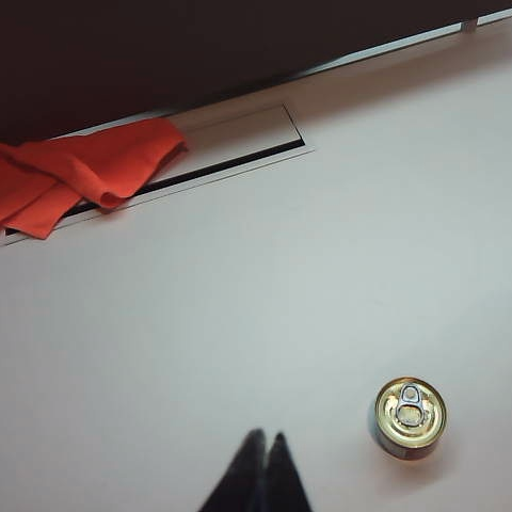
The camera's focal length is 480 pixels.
The forward distance from the fingertips along the gripper's pointing direction to the can is 184 mm.
The can lies to the gripper's right.
